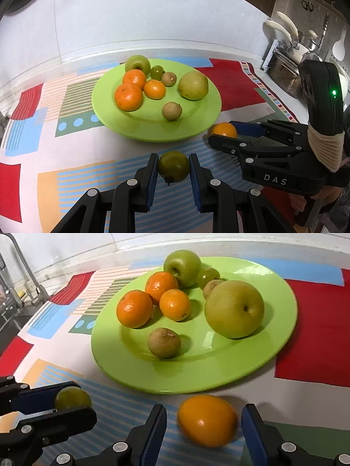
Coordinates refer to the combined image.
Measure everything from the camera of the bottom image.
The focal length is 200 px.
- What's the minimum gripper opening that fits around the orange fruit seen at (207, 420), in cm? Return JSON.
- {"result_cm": 4}
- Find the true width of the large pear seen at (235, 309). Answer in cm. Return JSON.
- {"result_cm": 5}
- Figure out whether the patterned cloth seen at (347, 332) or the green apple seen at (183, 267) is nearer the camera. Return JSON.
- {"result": "patterned cloth"}
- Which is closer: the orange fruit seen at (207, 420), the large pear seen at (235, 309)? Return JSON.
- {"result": "orange fruit"}
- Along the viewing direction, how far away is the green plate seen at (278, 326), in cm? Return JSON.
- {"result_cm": 16}
